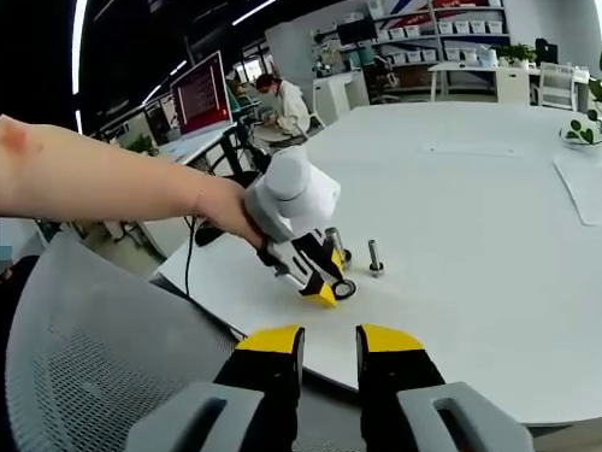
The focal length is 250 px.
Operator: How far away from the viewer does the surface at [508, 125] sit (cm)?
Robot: 57.7 centimetres.
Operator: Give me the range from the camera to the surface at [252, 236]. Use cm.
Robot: 25.7 centimetres.
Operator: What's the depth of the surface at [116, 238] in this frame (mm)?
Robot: 3221 millimetres.
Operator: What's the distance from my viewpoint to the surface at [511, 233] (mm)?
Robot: 294 millimetres.
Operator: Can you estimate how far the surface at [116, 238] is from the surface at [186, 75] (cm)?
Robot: 358.1 centimetres.
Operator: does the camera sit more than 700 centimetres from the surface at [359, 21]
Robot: No.
